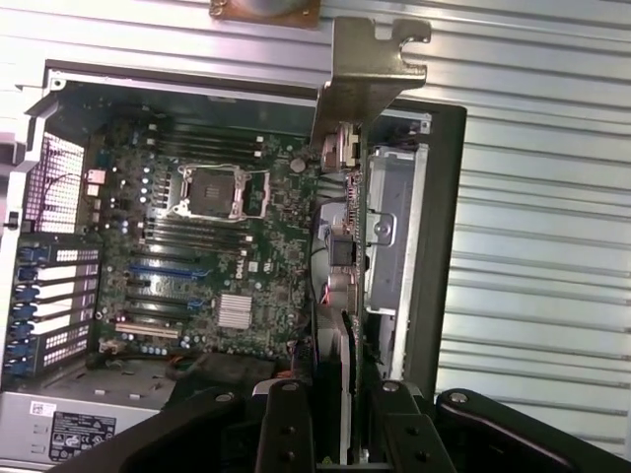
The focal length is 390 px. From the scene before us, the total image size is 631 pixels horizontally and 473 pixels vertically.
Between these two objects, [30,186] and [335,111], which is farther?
[30,186]

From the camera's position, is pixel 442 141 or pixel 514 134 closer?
pixel 442 141

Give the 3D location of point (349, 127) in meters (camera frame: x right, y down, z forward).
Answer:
(0.012, -0.039, 0.132)

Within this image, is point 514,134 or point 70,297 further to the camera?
point 514,134

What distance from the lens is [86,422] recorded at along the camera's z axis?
389mm

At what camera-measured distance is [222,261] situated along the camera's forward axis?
0.535 m

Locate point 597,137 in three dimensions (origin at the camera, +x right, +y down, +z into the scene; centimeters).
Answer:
(41.7, -15.2, 56.4)

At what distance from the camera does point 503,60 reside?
0.568 metres

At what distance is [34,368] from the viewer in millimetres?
427

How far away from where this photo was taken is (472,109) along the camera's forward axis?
0.566 m

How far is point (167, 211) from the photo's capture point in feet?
1.758

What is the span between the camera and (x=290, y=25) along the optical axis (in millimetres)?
561

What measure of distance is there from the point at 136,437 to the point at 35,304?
0.442m

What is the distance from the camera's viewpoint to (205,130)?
0.536m

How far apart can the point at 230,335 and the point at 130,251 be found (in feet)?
0.591

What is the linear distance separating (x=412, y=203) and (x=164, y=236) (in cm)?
34.0

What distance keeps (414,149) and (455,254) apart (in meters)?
0.217

